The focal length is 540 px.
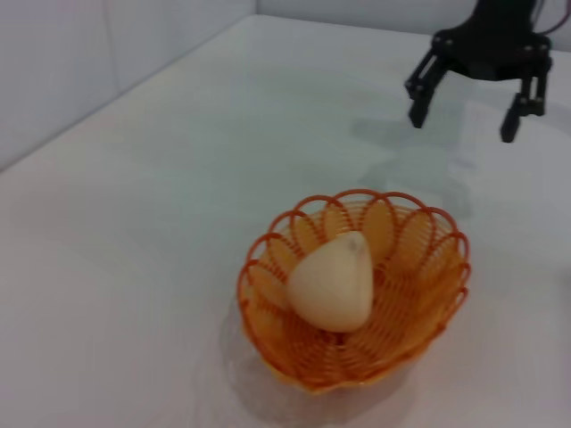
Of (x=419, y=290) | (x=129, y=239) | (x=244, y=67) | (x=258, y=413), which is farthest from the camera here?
(x=244, y=67)

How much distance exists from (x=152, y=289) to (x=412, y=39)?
616mm

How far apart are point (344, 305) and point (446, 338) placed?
80 mm

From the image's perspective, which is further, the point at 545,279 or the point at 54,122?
the point at 54,122

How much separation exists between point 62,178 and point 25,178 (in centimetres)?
3.4

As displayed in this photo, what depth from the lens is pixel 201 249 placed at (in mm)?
426

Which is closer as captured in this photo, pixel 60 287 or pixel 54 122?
pixel 60 287

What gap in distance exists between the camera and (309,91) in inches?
26.50

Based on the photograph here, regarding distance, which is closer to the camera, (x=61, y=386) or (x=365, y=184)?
(x=61, y=386)

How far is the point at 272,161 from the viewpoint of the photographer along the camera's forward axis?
53.6 centimetres

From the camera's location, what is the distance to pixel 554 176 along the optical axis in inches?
20.43

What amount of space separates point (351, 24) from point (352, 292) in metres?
0.66

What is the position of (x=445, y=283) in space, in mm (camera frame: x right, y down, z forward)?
(107, 44, 351)

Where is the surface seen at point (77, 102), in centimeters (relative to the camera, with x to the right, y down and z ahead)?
(-21.4, -12.0, 58.0)

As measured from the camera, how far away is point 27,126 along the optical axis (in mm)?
526

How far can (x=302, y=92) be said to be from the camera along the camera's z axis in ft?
2.20

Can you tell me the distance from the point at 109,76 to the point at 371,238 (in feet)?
1.25

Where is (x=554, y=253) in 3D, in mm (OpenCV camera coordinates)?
(214, 29, 428)

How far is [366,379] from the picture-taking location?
283mm

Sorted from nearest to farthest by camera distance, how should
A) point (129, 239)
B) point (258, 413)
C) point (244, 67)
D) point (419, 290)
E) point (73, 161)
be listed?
point (258, 413) < point (419, 290) < point (129, 239) < point (73, 161) < point (244, 67)

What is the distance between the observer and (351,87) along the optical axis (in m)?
0.68

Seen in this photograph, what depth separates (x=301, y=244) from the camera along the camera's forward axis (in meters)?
0.38

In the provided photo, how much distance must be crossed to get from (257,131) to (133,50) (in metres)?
0.19
